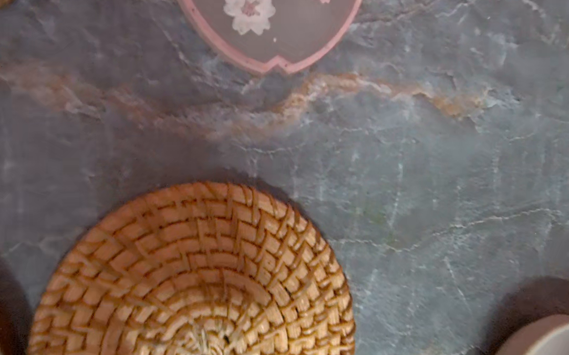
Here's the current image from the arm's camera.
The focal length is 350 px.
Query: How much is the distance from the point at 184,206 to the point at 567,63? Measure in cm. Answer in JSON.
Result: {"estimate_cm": 16.5}
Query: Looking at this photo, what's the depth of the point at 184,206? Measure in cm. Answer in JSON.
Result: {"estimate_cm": 10.5}
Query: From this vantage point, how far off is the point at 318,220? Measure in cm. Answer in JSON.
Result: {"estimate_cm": 12.9}
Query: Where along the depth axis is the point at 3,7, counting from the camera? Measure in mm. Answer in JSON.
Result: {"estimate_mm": 86}
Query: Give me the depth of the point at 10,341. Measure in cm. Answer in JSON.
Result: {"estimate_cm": 8.6}
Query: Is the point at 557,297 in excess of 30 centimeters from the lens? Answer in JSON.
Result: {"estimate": false}
